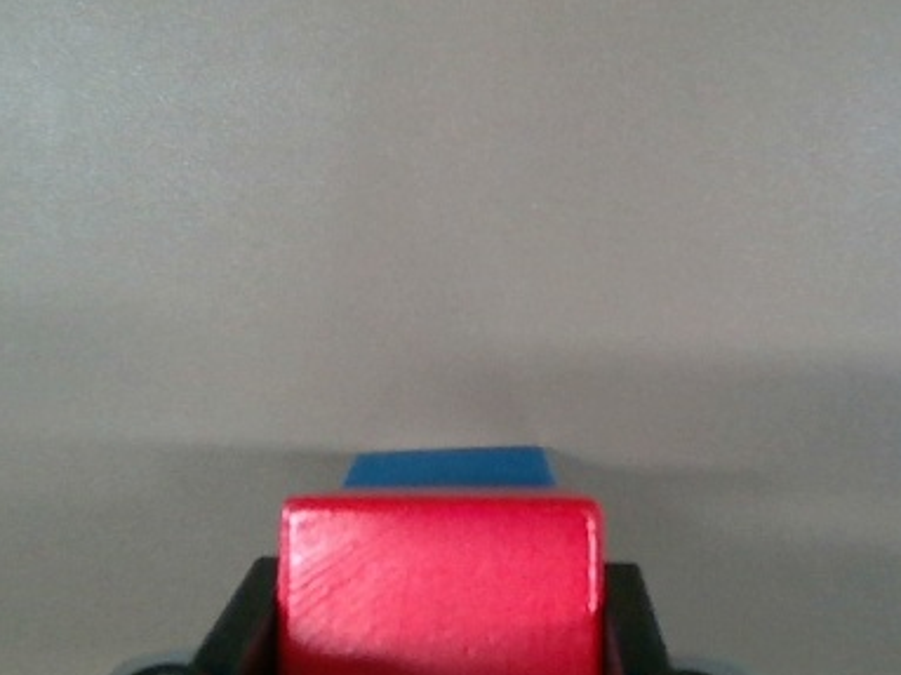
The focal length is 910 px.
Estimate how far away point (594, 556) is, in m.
0.143
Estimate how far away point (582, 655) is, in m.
0.140
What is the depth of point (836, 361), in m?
0.243
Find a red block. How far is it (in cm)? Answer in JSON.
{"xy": [441, 657], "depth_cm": 14.0}
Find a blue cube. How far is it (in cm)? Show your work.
Pixel: (443, 466)
Endpoints: (346, 472), (551, 467)
Size in pixels = √((551 - 346)² + (472 - 467)²) = 205 px
True size ≈ 5.2 cm
Depth = focal length · true size / size in pixels = 910 · 5.2 / 205 = 23.1 cm
